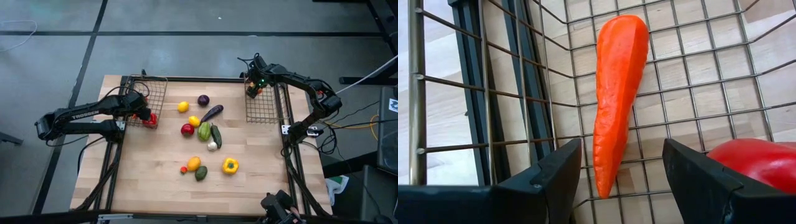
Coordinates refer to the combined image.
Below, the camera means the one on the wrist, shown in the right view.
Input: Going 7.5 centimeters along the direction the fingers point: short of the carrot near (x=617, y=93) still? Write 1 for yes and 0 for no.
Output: 0
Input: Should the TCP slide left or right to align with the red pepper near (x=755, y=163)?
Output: Right, no doubt.
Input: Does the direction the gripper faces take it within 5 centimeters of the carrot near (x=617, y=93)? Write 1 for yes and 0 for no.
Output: 1
